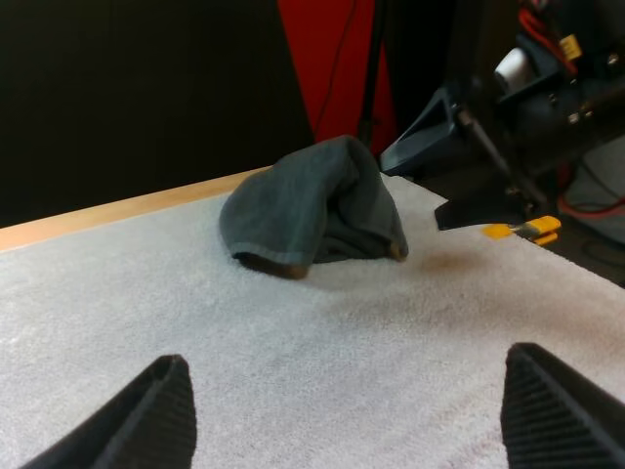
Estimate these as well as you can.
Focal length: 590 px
Prompt: distance from camera to the surface at (80, 75) (mm)?
Response: 1092 millimeters

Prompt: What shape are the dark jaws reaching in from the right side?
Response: Angular and tapered

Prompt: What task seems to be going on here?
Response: Robot handling or folding a towel

Prompt: How far is the surface at (80, 75) located from the crumpled towel at (312, 209) (mm)?
Response: 657 millimeters

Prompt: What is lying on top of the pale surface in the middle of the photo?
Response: A crumpled dark grey cloth

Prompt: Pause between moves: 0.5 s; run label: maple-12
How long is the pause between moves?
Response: The pause between moves is 0.5 s.

Prompt: Camera distance of the crumpled towel at (312, 209) (mm)?
Response: 676 millimeters

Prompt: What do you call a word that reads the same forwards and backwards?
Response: A palindrome

